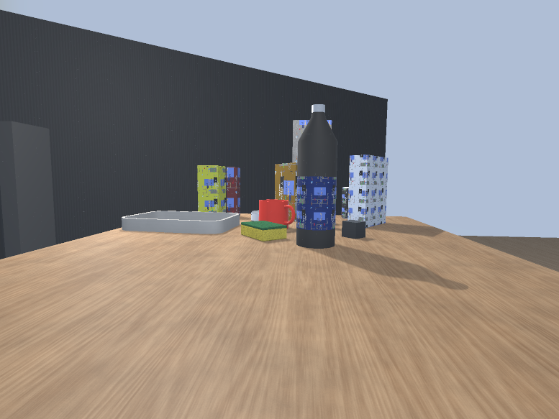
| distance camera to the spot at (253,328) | 30.9cm |
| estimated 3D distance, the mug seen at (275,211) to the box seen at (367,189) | 29.6cm |
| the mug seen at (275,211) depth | 90.0cm |
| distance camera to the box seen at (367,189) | 95.3cm |
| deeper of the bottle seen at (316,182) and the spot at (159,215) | the spot at (159,215) |
